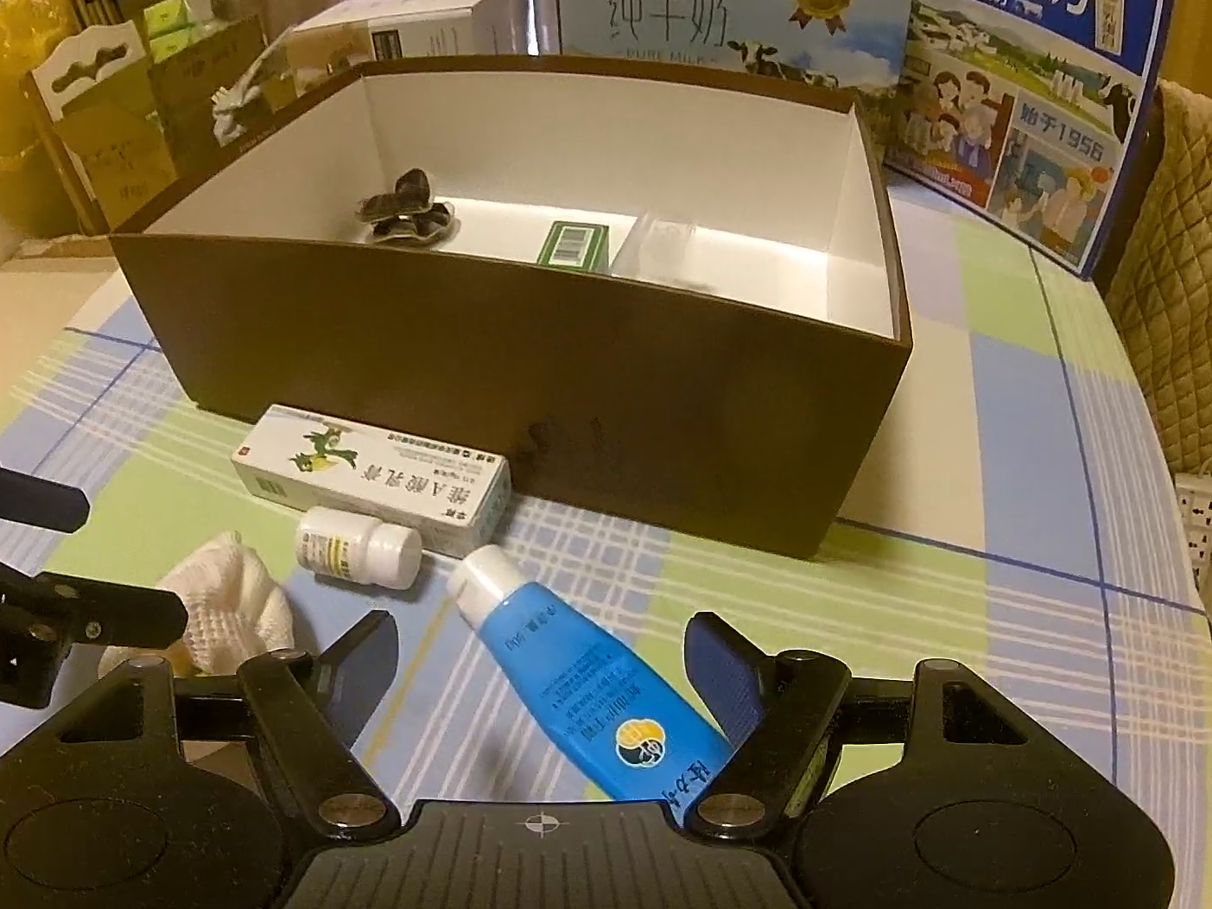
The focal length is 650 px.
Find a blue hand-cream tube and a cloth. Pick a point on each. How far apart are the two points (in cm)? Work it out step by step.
Blue hand-cream tube: pixel (593, 696), depth ≈ 21.2 cm
Cloth: pixel (237, 606), depth ≈ 22.1 cm
Offset across the image ≈ 13.4 cm
Depth offset = 22.1 - 21.2 = 0.9 cm
Distance = √(offset across the image² + depth offset²) = √(13.4² + 0.9²) = 13.4 cm
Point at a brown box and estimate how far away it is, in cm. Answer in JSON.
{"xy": [722, 411], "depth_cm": 20.8}
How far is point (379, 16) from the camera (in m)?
0.442
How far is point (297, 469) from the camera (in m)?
0.270
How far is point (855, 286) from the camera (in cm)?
26.7
